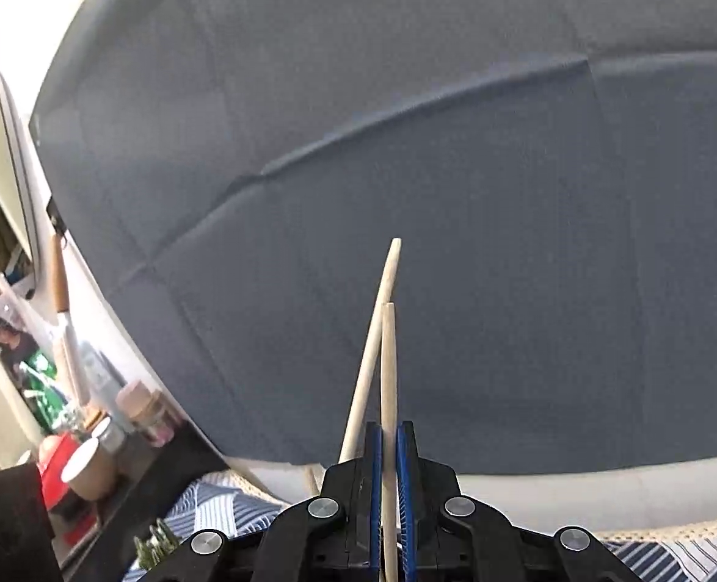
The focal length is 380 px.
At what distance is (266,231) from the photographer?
0.26 metres

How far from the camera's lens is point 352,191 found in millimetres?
221

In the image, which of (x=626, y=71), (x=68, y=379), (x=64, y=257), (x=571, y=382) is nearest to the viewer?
(x=626, y=71)

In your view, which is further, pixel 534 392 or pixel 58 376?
pixel 58 376

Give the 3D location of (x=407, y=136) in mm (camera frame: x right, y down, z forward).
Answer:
(25, -84, 191)

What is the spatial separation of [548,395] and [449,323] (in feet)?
0.29

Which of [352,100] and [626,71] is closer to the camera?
[626,71]

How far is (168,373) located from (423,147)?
45.6 centimetres

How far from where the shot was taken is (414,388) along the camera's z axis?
0.28 m

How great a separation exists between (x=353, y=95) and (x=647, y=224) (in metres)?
0.17

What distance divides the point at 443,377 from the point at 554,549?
0.693 feet

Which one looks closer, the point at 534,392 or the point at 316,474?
the point at 534,392

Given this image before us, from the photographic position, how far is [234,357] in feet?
1.21

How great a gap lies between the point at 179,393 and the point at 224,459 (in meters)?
0.15

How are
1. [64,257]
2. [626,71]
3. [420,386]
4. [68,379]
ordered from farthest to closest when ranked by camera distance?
[64,257] > [68,379] > [420,386] > [626,71]

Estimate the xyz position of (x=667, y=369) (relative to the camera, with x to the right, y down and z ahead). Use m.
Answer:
(0.202, 0.044, 0.180)

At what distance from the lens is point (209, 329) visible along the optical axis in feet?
1.19

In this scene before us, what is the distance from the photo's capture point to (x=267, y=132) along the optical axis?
223mm

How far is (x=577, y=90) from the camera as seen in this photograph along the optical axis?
0.460 feet

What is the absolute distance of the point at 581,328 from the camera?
0.651ft

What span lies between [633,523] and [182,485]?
60.9cm

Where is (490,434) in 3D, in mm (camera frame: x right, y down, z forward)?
(107, 114, 275)

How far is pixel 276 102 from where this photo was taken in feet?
0.69
